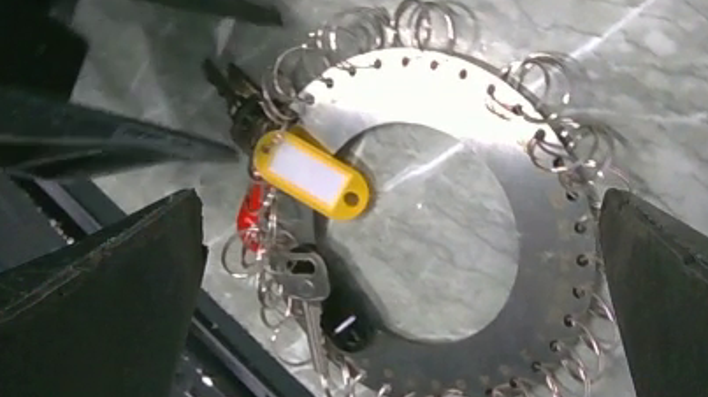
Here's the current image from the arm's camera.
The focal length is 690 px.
How far is the fingertip position from the yellow-tagged key located at x=292, y=164? In cm, please. -> About 13.0 cm
